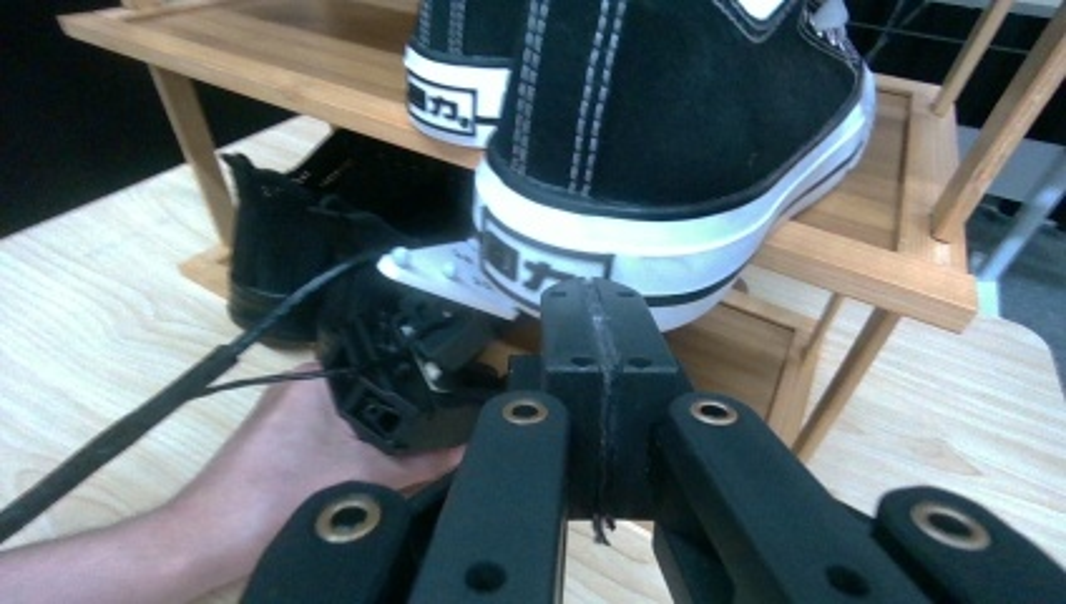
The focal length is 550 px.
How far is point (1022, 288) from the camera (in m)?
1.50
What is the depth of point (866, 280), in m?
0.17
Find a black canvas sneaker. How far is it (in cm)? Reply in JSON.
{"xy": [687, 122], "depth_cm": 15.0}
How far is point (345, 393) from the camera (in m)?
0.24
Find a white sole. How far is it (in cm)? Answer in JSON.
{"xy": [453, 91], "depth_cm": 20.8}
